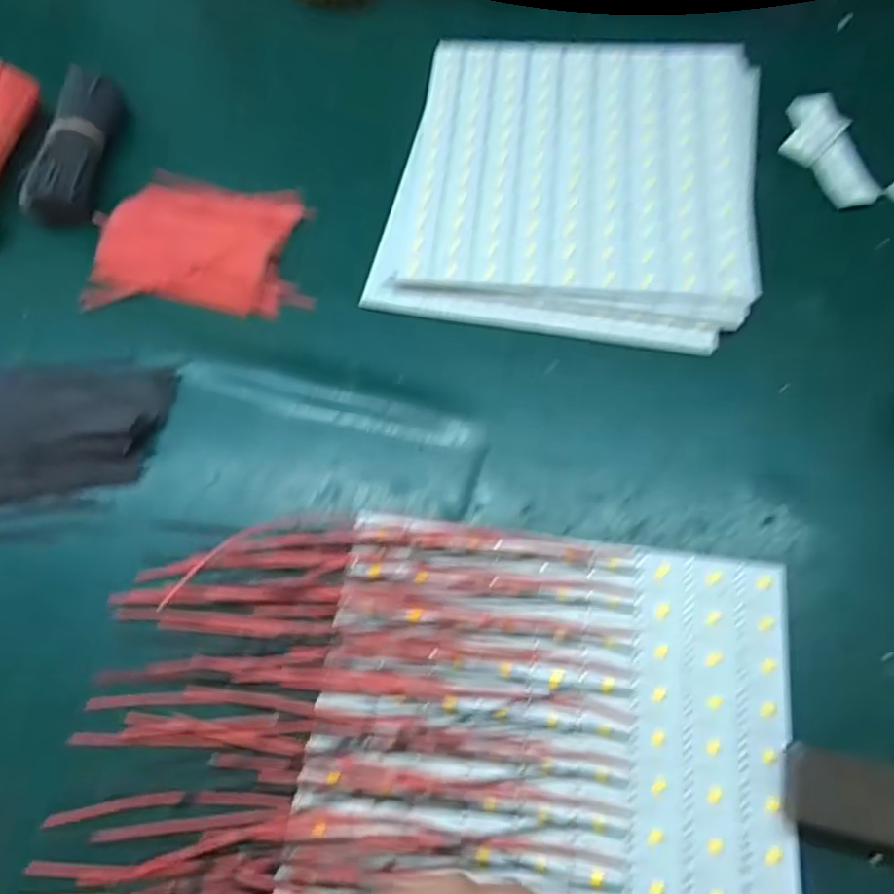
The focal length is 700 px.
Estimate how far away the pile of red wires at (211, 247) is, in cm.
45.5
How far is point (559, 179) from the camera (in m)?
0.448
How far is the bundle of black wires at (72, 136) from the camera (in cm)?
48.2
